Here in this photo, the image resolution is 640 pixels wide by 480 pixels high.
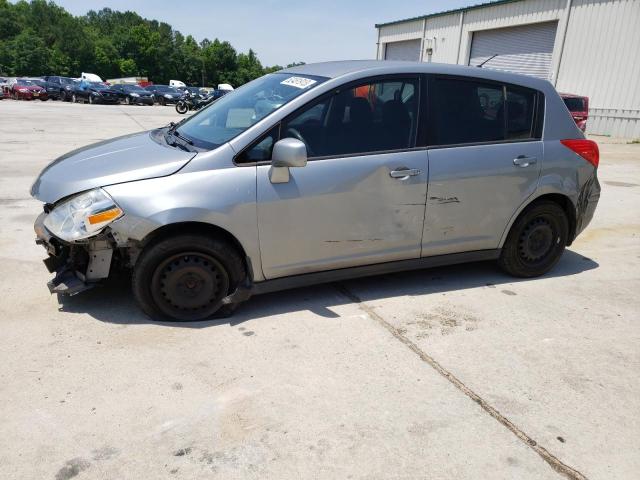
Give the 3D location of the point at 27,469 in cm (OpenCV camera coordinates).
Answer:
(-129, 101, 229)

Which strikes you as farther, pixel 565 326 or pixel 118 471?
pixel 565 326

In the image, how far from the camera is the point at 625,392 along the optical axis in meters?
3.04

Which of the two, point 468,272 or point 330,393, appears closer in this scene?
point 330,393

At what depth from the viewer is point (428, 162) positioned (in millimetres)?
3953

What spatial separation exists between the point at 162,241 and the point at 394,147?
71.0 inches

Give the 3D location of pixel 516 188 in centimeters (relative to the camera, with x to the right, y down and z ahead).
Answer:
(163, -43, 431)

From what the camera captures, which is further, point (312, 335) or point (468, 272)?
point (468, 272)

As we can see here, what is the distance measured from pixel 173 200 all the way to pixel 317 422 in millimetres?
1634

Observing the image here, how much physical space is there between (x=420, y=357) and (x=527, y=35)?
85.4 ft

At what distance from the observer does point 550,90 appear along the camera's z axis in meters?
4.50

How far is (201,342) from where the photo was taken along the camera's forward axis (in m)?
3.41

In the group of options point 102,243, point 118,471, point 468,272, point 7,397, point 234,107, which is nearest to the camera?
point 118,471

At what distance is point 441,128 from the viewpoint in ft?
13.2

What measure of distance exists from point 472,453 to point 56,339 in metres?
2.62

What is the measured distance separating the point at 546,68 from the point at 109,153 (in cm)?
2503

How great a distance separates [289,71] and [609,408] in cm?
333

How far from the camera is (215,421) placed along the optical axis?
2.67m

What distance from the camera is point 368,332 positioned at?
11.9 ft

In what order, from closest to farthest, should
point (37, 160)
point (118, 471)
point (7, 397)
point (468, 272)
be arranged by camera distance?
point (118, 471)
point (7, 397)
point (468, 272)
point (37, 160)

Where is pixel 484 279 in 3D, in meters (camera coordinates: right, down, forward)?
(1.50, 0.36, 4.71)

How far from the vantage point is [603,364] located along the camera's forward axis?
3.33 m

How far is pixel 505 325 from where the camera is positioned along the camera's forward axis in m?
3.82
